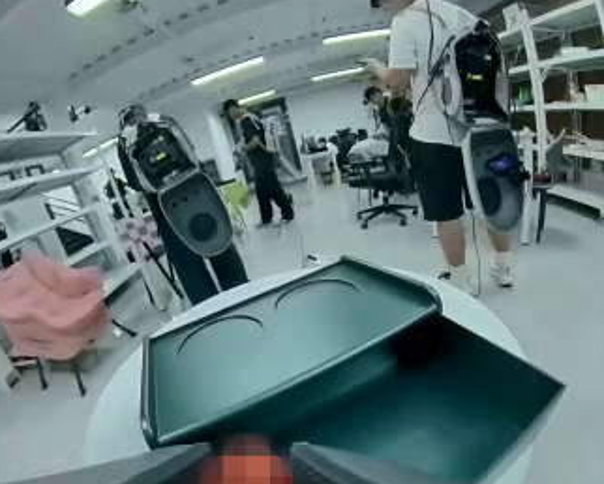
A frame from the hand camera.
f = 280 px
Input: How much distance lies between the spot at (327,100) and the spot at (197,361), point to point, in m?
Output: Around 6.250 m, point to point.
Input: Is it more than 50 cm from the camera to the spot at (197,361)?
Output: no
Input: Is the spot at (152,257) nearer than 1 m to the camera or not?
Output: no
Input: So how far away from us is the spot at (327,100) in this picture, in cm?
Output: About 568.5 cm from the camera.
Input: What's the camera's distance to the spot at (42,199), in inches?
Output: About 161.0 in from the camera.
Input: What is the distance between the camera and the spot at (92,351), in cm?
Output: About 173.2 cm from the camera.
